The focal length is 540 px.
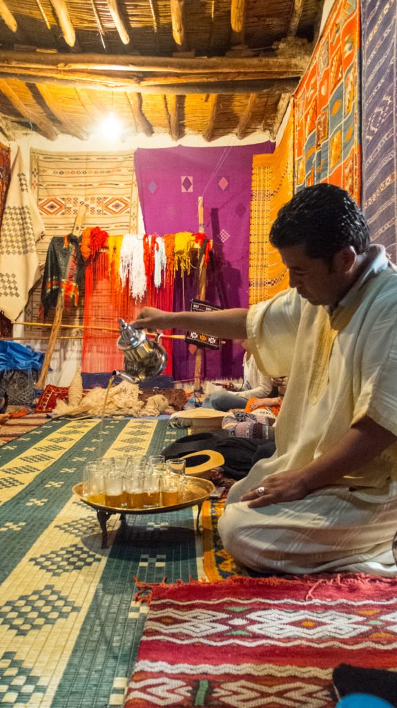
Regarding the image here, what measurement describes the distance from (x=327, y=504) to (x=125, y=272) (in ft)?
16.7

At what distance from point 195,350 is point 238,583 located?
5158 mm

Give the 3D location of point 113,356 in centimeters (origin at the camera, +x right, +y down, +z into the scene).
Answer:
(-104, 3, 660)

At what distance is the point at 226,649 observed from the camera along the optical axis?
4.13 ft

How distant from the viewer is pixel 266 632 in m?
1.34

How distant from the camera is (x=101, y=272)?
21.8 ft

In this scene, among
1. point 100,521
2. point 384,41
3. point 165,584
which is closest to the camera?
point 165,584

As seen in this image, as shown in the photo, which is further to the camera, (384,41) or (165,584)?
(384,41)

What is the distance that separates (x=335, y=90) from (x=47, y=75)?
311cm

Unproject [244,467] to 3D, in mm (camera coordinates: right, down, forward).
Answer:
(238, 591, 2828)

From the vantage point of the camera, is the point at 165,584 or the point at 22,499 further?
the point at 22,499

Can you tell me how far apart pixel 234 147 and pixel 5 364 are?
12.8 ft

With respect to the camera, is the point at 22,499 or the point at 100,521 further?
the point at 22,499

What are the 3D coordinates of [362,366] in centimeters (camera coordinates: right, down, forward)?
(49, 4, 163)

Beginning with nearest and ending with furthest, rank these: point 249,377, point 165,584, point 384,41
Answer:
1. point 165,584
2. point 384,41
3. point 249,377

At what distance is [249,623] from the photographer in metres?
1.38

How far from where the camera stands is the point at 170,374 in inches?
263

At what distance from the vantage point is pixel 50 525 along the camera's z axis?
7.29 ft

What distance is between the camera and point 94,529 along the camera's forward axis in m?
2.19

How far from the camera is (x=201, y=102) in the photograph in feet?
19.6

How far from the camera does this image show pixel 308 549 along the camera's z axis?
5.52 feet

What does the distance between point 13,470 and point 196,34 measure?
13.2ft

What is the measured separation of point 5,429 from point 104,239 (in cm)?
290
